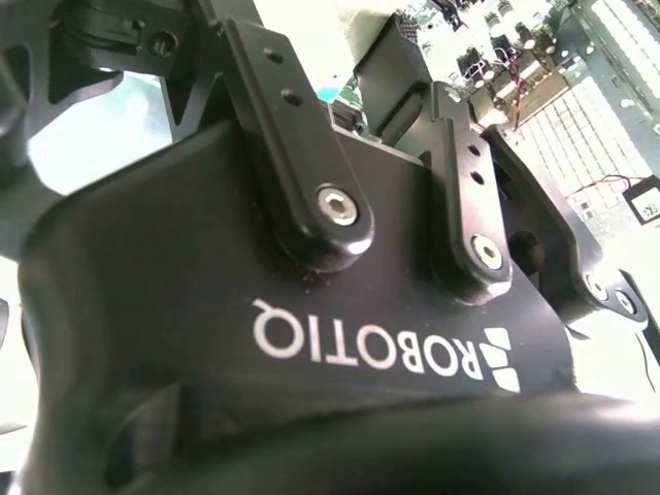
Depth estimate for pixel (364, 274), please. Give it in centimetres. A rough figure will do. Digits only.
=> 8
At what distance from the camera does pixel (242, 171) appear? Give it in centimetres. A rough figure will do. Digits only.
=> 8
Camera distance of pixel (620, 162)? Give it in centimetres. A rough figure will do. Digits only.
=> 22
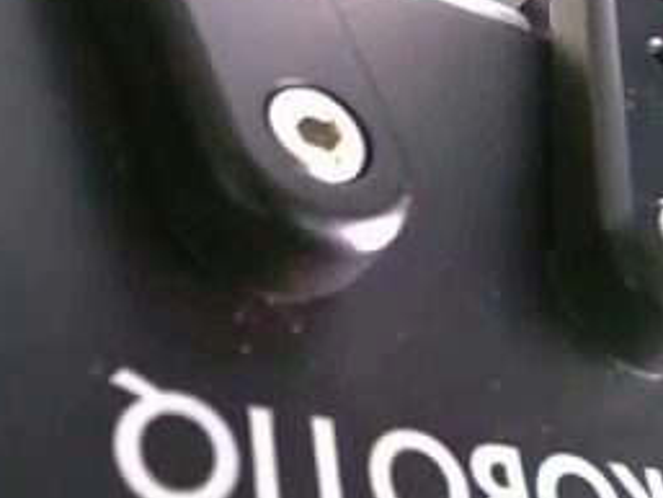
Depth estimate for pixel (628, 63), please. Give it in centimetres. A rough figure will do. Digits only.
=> 11
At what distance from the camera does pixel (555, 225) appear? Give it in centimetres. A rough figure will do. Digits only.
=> 10
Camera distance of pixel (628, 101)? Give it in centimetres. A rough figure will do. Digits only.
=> 10
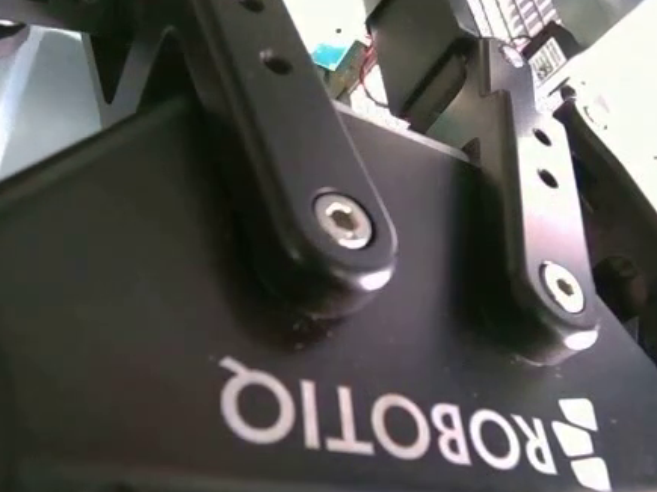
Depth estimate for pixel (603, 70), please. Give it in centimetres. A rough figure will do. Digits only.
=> 19
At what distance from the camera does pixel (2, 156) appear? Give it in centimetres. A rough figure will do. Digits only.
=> 27
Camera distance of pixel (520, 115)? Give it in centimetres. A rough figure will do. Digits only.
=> 11
